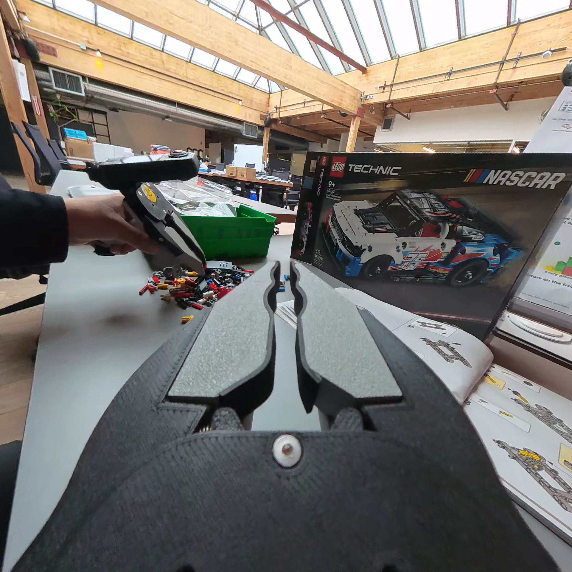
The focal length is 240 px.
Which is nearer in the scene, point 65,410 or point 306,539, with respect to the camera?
point 306,539

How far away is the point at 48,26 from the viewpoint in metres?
4.79

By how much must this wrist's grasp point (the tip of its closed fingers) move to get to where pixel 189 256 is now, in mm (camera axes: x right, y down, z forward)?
(-147, -32, 215)

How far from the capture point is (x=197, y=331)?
0.09 meters

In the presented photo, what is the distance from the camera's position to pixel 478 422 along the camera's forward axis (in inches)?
9.29

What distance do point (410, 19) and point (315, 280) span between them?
304.49 inches

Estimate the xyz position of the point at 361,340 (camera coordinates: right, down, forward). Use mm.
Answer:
(26, 19, 82)

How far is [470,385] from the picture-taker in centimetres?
27.1

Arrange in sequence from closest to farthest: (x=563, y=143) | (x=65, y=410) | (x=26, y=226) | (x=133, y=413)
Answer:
(x=133, y=413)
(x=65, y=410)
(x=26, y=226)
(x=563, y=143)

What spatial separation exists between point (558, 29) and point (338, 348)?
708.0cm

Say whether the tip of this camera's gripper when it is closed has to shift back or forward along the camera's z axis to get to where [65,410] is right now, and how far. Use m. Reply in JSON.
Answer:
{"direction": "forward", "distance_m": 0.045}

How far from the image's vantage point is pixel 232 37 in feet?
14.00

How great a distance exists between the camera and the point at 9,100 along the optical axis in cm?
316.8

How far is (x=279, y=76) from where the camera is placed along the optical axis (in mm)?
4954

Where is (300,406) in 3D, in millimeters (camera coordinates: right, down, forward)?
(14, 116, 232)

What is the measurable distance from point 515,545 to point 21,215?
1.408ft

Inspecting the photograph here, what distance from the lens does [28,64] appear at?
189.93 inches

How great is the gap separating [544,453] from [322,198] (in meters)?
0.52

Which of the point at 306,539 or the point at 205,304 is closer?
the point at 306,539

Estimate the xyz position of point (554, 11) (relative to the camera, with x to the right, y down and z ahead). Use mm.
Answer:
(4367, -4463, 3897)

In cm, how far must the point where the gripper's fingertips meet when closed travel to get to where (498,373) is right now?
34.3

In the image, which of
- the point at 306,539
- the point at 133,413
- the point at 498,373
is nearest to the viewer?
the point at 306,539

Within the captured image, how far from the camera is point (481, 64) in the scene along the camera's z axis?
4.59 m

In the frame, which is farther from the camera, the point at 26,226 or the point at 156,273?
the point at 156,273

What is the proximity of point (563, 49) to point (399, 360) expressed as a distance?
22.665 feet

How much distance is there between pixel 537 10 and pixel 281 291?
7.15 m

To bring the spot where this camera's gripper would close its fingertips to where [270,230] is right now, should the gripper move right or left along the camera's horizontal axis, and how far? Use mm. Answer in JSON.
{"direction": "left", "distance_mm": 40}
